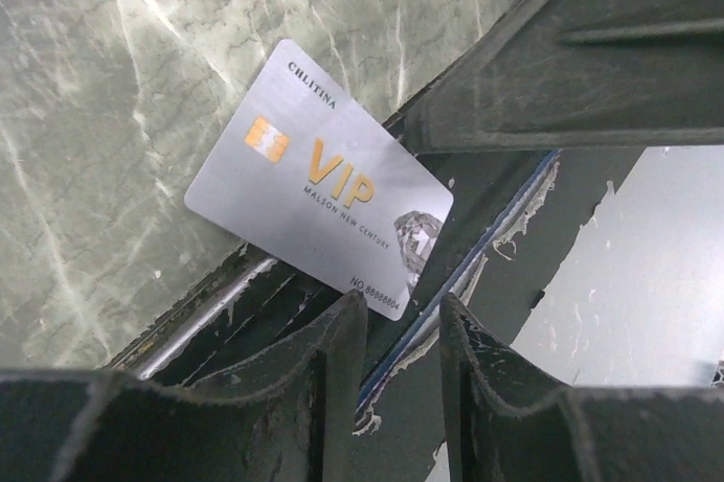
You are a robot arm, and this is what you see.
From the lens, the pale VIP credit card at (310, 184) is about 135 millimetres away.
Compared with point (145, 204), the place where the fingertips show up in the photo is lower.
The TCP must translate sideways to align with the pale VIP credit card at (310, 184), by 26 millimetres left.
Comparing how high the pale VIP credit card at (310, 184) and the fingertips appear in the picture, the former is higher.
